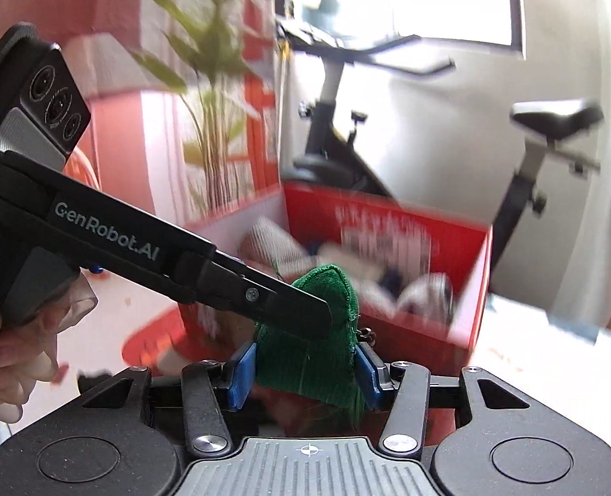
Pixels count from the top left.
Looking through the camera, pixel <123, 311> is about 413 millimeters away.
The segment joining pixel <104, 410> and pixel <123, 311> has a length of 418 millimeters.
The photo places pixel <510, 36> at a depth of 805 millimeters.
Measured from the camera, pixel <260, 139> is 827 millimeters away.
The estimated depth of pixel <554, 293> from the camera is 896 millimeters.
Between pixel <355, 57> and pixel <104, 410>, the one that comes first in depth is pixel <104, 410>.
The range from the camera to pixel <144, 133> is 565 millimeters.
